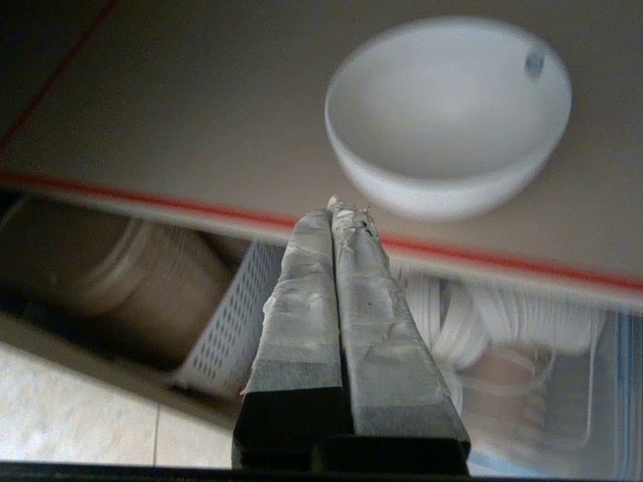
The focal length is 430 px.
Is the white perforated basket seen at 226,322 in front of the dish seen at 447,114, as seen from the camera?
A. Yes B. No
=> B
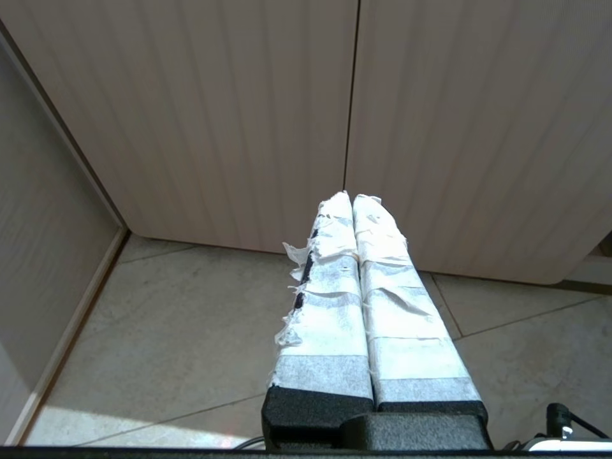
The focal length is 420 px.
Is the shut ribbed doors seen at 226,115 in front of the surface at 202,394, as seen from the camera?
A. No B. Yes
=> B
